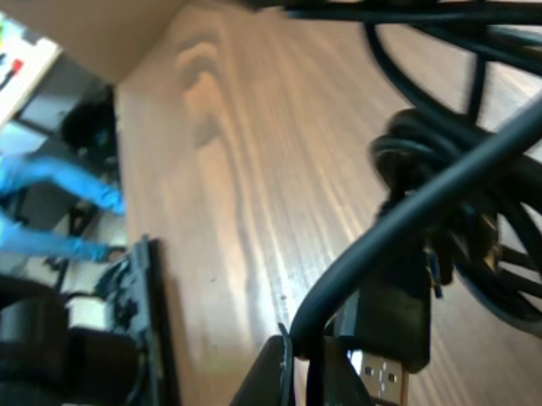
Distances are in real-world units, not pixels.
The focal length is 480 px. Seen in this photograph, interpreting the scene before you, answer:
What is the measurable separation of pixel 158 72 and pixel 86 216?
84.29 inches

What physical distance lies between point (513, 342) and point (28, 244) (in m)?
2.223

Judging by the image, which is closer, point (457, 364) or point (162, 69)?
point (457, 364)

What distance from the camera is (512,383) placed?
23.6 cm

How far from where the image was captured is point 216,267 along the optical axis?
0.446m

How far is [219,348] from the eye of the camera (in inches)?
15.92

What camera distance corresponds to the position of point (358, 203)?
13.86 inches

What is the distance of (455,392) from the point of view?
255mm

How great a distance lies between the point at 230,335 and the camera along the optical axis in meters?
0.401

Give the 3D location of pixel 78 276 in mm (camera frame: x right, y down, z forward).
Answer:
(-935, 358, 2398)

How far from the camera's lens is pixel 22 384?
0.330 m

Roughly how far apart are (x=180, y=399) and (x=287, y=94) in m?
0.295

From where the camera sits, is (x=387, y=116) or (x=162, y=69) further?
(x=162, y=69)

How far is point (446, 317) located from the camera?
274 mm

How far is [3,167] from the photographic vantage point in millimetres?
2228

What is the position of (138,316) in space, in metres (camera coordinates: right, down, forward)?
(-0.124, 0.106, 0.459)

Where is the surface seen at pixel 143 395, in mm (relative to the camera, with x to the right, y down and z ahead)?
(-104, 158, 404)

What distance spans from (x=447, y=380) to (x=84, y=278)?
2.334m

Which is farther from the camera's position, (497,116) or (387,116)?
(387,116)

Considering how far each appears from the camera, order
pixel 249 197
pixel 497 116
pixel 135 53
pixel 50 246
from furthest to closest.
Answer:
pixel 50 246
pixel 135 53
pixel 249 197
pixel 497 116

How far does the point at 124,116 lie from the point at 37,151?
193.9 cm

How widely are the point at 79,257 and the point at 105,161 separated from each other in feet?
1.517

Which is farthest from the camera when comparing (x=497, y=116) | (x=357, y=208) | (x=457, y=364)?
(x=357, y=208)
